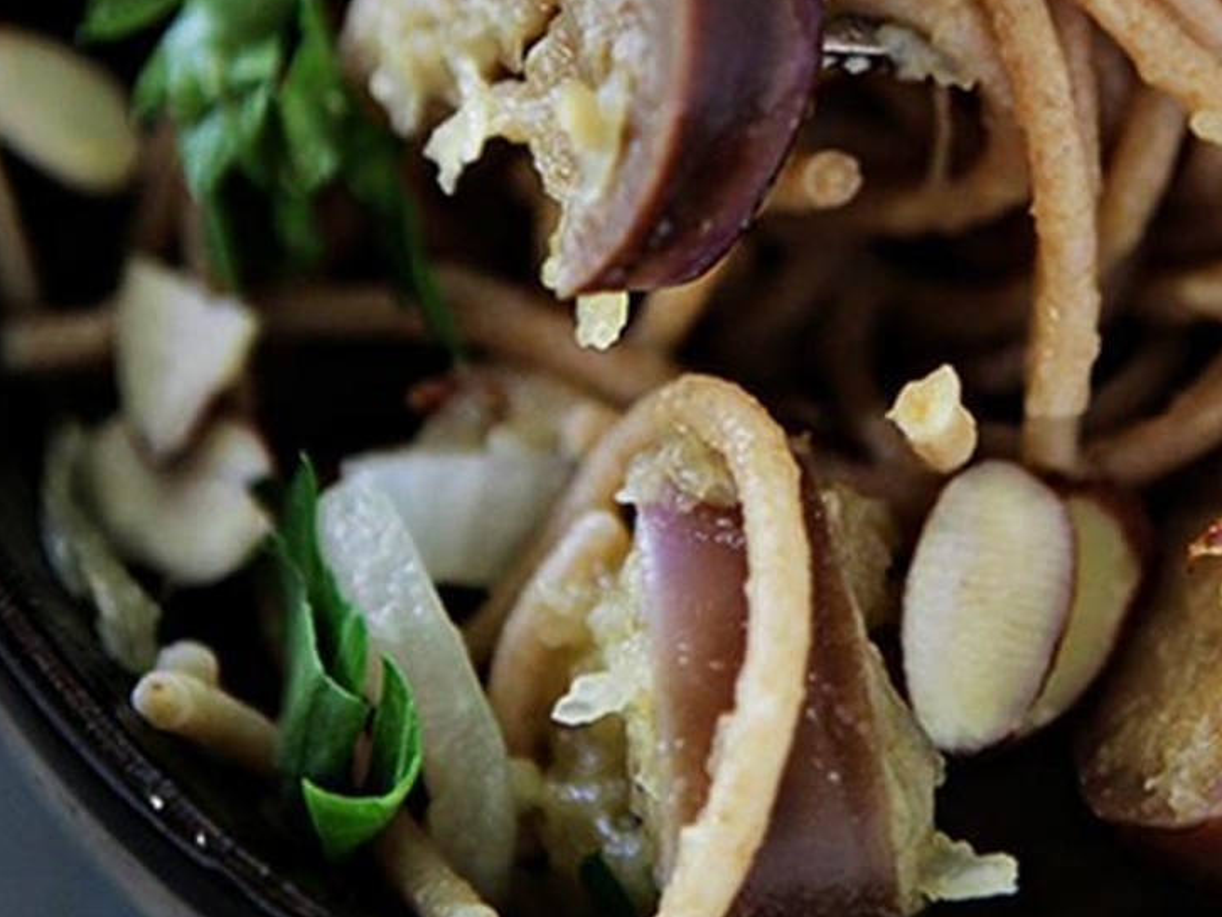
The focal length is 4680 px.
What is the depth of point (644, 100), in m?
0.263
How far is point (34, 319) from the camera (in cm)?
31.7
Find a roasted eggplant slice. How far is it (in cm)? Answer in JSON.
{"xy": [720, 708], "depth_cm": 26.9}
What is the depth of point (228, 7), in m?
0.314
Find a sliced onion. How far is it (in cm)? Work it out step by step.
Location: (430, 675)
Opposite edges: (349, 479), (506, 884)
Size in pixels = sqrt((506 - 349)^2 + (884 - 479)^2) = 434 px
Actual size ≈ 2.6 cm
Depth = focal length * actual size / size in pixels = 4680 * 2.6 / 434 = 28.0 cm
